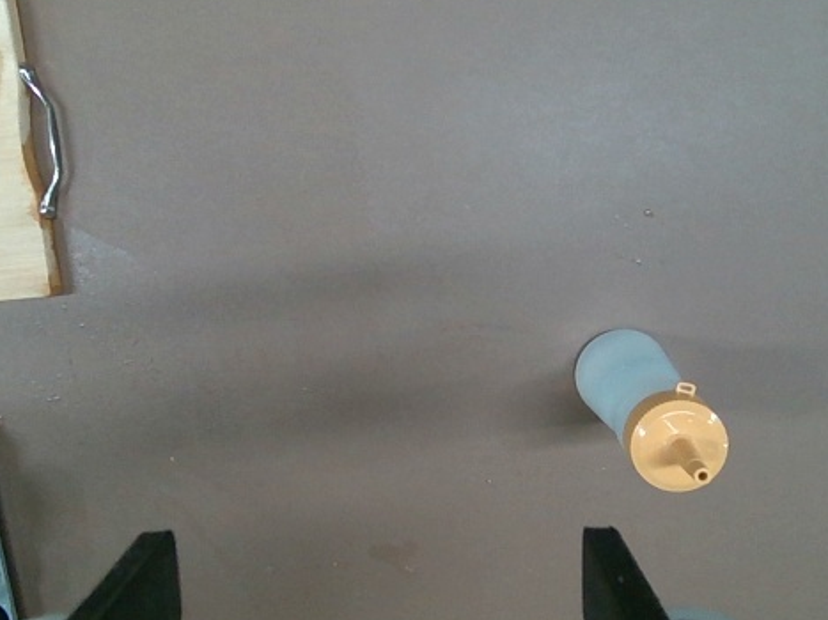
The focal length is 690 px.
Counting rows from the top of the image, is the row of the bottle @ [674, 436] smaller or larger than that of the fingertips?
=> Smaller
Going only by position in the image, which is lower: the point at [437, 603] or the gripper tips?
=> The point at [437, 603]
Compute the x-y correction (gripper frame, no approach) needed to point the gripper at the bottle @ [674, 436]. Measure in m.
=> Right 0.147 metres / down 0.045 metres
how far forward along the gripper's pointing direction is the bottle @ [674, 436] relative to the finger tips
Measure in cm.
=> 20.4 centimetres
